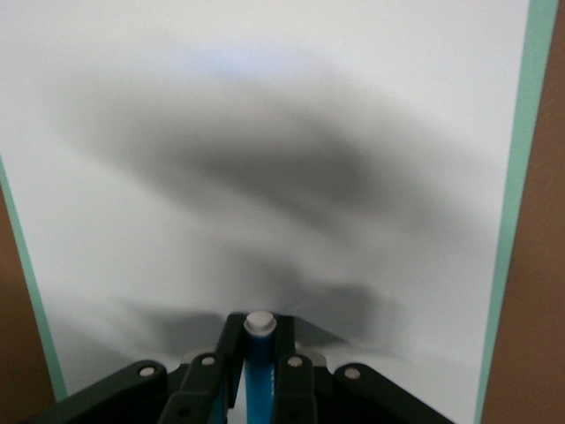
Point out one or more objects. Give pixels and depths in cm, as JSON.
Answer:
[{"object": "blue marker", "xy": [259, 376], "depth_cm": 15.0}]

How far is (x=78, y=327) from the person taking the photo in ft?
0.553

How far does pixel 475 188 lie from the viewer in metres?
0.140

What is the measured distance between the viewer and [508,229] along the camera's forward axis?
144 mm

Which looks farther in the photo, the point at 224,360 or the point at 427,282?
the point at 427,282

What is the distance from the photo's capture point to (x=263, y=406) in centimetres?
15.5

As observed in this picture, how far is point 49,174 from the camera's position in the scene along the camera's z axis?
0.147 metres

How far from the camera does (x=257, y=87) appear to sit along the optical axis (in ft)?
0.438

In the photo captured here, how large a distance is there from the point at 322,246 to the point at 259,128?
2.22 inches

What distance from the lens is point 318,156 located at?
139mm

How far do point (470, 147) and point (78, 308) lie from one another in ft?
0.630

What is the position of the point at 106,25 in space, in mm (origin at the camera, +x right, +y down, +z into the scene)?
(-69, -72, 130)

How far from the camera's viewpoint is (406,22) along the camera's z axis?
0.409 ft

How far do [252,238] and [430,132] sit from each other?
8.5cm

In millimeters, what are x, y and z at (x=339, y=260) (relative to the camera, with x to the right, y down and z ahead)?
(24, 21, 151)

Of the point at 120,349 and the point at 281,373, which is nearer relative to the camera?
the point at 281,373

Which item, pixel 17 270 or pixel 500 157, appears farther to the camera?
pixel 17 270

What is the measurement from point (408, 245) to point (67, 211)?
15.2cm
